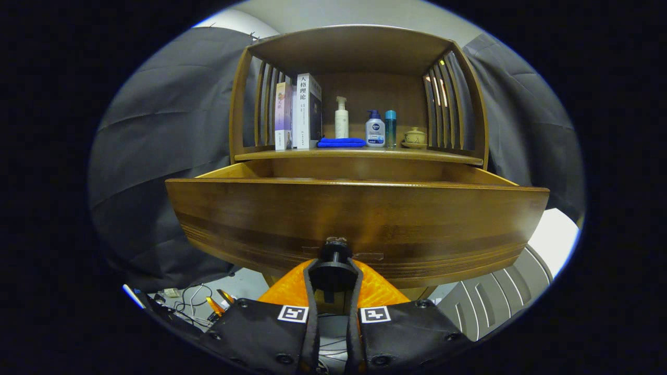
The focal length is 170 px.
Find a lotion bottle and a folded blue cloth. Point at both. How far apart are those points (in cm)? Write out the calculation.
Lotion bottle: at (374, 128), depth ≈ 48.3 cm
Folded blue cloth: at (341, 141), depth ≈ 46.4 cm
Gap in the image plane ≈ 11.9 cm
Depth gap = 48.3 - 46.4 = 1.9 cm
Straight-line distance = sqrt(gap in the image plane^2 + depth gap^2) = sqrt(11.9^2 + 1.9^2) = 12.1 cm
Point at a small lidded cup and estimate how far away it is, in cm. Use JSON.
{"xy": [415, 137], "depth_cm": 48.0}
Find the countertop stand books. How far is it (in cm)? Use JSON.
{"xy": [299, 111], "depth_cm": 41.1}
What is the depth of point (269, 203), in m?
0.147
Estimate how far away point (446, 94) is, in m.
0.324
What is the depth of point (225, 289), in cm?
71.1
